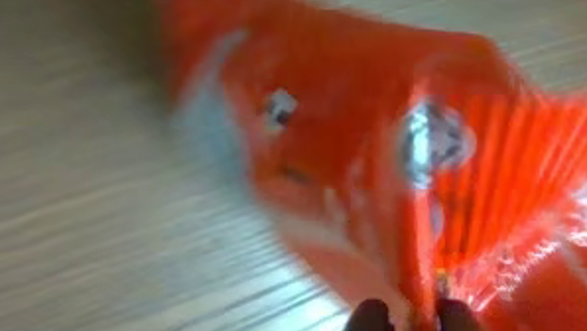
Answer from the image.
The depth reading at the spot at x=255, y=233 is 20.0 centimeters.
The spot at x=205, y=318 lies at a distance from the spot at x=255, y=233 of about 2.9 centimeters.
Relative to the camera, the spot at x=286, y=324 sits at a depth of 21.5 centimeters.
